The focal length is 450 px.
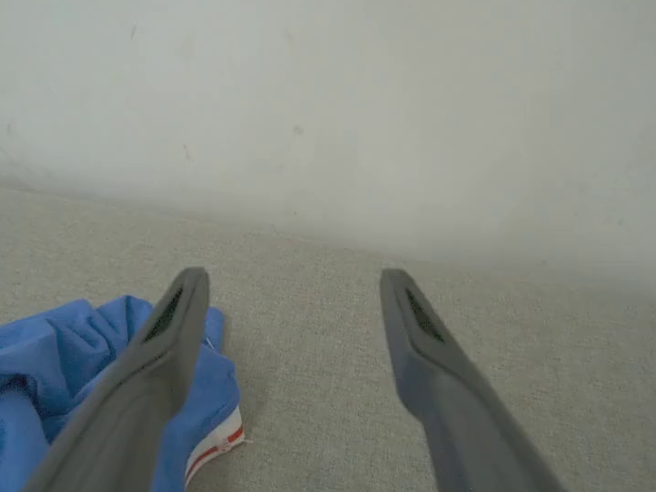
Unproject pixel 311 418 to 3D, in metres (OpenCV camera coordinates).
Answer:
(-0.011, 0.100, 0.267)

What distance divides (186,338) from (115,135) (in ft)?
1.503

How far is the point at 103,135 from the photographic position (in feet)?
1.563

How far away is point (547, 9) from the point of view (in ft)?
1.024

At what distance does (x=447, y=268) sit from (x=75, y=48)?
0.395 meters

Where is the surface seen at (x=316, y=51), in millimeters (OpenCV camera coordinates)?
(-10, -160, 365)

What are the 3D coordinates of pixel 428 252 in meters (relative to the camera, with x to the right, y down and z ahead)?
(0.108, 0.007, 0.504)

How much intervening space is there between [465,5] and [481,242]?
0.239 m

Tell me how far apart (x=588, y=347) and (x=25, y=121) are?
591 millimetres

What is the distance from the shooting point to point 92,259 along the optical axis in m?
0.344

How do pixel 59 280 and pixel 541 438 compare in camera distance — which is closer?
pixel 541 438

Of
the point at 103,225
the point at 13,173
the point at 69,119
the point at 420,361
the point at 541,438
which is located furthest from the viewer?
the point at 13,173

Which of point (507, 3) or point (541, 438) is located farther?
point (507, 3)

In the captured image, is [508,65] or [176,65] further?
[176,65]

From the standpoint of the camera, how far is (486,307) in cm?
34.3

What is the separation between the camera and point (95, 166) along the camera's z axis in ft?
1.684

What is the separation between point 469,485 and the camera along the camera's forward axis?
0.066 meters

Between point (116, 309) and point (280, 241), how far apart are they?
14.9 cm

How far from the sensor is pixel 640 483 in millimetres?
263

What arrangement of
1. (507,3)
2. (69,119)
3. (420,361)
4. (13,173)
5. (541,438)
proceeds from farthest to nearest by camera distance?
(13,173) → (69,119) → (507,3) → (541,438) → (420,361)

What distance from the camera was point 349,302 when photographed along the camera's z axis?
334 millimetres

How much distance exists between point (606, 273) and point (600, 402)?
0.221 metres

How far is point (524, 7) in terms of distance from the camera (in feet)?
1.030
